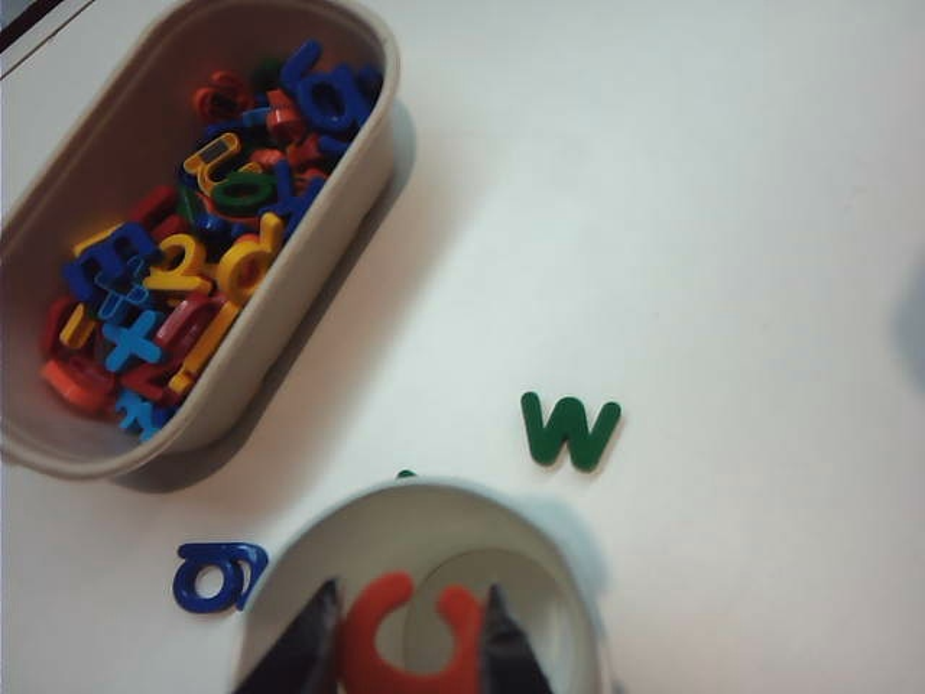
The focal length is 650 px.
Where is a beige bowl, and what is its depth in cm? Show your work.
Pixel: (282, 314)
Edges: (54, 158), (313, 305)
Apparent span = sqrt((313 - 54)^2 + (305 - 158)^2) = 298 px
True span: about 10.7 cm
Distance from the camera = focal length * true span / apparent span = 650 * 10.7 / 298 = 23.3 cm
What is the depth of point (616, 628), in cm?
19.5
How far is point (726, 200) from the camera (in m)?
0.232
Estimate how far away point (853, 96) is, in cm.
23.5
